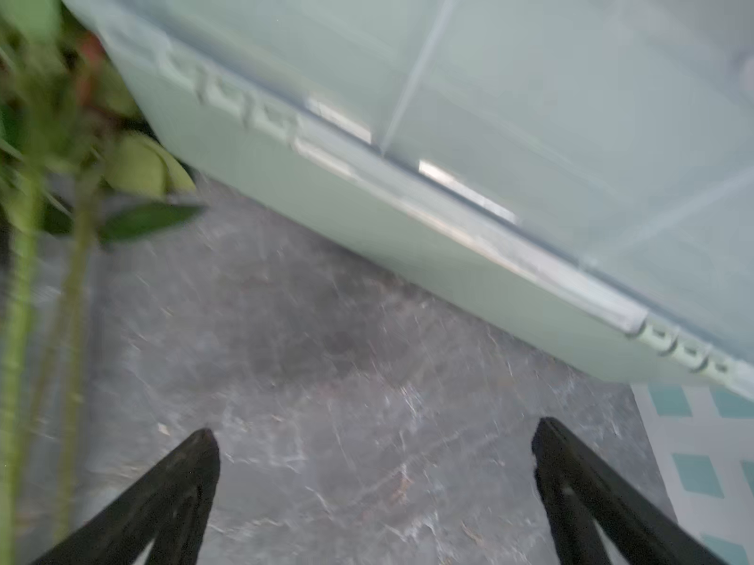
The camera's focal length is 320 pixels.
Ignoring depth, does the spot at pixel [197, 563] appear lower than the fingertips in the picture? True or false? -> True.
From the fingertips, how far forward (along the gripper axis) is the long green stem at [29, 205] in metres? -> The forward offset of the long green stem at [29, 205] from the gripper's fingertips along the gripper's pointing direction is 0.083 metres.
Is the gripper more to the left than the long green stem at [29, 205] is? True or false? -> False
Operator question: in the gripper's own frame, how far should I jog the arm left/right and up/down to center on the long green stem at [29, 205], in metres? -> To center the long green stem at [29, 205] on the tool axis, the gripper moves 0.162 metres left and 0.048 metres up.
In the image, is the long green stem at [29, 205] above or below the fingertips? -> The long green stem at [29, 205] appears above the fingertips in the image.
